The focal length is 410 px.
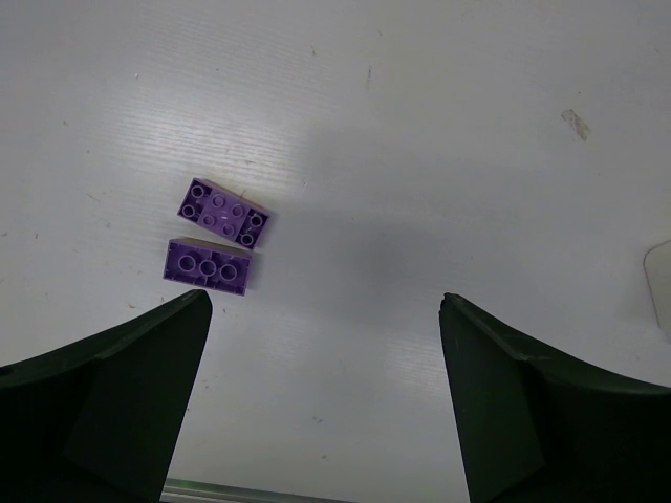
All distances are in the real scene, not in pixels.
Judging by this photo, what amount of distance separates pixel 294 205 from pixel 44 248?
0.663 ft

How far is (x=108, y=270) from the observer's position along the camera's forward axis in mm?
333

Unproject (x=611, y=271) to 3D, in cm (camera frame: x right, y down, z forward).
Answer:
(24.6, 1.5, 36.3)

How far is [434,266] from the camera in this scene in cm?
35.1

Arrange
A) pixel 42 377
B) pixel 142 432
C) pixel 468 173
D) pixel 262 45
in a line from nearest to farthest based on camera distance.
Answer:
pixel 42 377 → pixel 142 432 → pixel 262 45 → pixel 468 173

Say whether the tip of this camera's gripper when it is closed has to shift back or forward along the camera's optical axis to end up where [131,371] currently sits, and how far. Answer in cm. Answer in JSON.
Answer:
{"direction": "back", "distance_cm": 5.3}

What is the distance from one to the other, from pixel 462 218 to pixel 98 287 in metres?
0.31

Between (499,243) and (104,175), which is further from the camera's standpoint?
(499,243)

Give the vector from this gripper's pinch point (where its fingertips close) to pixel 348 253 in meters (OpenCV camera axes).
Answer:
(0.017, -0.019, 0.194)

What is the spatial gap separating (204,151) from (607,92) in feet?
1.07

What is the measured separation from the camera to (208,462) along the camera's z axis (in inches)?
14.82

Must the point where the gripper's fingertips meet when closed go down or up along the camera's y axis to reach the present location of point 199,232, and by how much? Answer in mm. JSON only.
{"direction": "up", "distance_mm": 35}

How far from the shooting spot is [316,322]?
354 mm

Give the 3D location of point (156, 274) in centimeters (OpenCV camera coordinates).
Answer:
(-14.6, 1.5, 33.6)

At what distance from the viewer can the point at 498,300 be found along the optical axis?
14.23 inches

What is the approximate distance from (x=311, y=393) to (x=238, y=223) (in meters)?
0.17

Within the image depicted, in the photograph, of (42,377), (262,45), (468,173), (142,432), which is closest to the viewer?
(42,377)

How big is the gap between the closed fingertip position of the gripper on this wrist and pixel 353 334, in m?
0.22

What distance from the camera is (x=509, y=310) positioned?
0.36 m

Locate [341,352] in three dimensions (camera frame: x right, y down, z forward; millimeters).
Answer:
(5, 85, 362)

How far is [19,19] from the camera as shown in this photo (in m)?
0.29

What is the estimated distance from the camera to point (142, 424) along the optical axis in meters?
0.10

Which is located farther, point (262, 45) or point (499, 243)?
point (499, 243)

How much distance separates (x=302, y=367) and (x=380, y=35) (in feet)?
0.91

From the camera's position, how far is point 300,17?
30.2 centimetres

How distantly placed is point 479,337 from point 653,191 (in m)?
0.35
